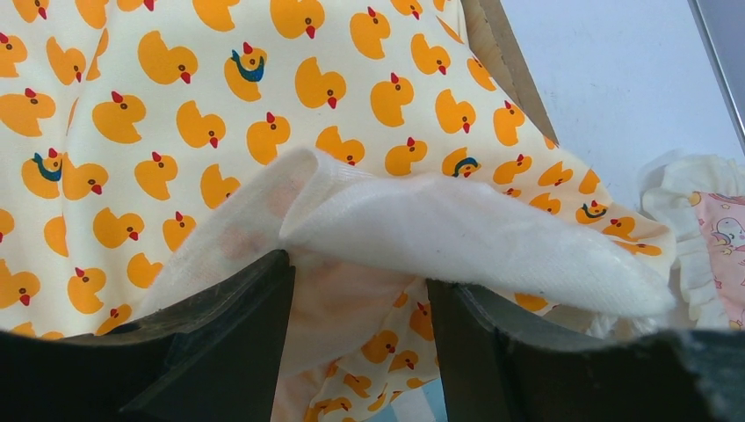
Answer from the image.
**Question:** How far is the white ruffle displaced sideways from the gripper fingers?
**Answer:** 33.9 centimetres to the right

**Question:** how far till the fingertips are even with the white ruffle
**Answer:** about 18.9 centimetres

